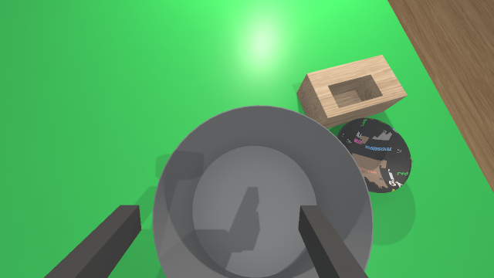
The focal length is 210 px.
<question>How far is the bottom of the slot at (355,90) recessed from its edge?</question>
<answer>39 millimetres</answer>
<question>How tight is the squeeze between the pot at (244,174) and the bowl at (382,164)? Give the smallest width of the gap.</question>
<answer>26 millimetres</answer>
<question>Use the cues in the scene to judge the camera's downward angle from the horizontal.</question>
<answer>71°</answer>
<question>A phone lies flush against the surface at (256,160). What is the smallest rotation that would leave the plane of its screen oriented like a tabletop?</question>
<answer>0°</answer>
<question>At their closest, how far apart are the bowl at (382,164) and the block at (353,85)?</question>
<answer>6 millimetres</answer>
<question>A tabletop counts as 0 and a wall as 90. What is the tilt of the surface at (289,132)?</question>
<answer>82°</answer>
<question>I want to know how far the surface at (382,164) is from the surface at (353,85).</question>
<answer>119 millimetres</answer>
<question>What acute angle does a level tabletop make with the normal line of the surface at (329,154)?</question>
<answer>7°</answer>
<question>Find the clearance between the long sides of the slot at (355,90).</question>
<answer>35 millimetres</answer>
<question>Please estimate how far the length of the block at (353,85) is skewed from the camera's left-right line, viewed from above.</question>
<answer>18°</answer>
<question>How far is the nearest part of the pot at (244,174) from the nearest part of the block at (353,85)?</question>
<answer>45 millimetres</answer>
